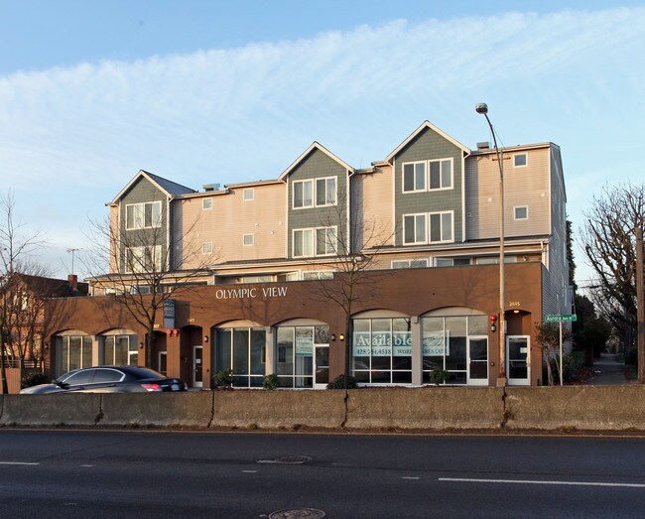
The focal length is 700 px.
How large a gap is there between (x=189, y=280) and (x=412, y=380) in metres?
15.7

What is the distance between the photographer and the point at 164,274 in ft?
122

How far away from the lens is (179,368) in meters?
37.4

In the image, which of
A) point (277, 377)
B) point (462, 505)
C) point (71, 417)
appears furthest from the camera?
point (277, 377)

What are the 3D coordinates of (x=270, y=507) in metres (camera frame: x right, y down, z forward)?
(-0.61, 2.93, 8.20)

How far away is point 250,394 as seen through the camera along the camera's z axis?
1670 cm

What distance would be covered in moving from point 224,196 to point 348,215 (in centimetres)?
882

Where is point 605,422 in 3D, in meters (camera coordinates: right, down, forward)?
(5.60, 3.22, 13.75)

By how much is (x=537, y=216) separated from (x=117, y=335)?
24.1m

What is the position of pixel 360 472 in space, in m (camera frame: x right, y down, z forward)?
(0.56, 3.14, 10.23)

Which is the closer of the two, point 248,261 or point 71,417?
point 71,417

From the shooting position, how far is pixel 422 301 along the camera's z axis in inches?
1260

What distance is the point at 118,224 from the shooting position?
147 feet

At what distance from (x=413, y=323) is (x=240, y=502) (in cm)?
2430

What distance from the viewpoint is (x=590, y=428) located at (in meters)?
13.8

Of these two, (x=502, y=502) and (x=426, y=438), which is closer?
(x=502, y=502)

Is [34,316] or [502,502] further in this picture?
[34,316]

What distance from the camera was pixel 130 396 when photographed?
57.8ft

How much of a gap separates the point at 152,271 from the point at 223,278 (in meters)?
5.90

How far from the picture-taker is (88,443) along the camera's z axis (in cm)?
1479

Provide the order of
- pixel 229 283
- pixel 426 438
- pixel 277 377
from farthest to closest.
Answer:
1. pixel 229 283
2. pixel 277 377
3. pixel 426 438

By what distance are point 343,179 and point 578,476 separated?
104 ft

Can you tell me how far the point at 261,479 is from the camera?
996 centimetres
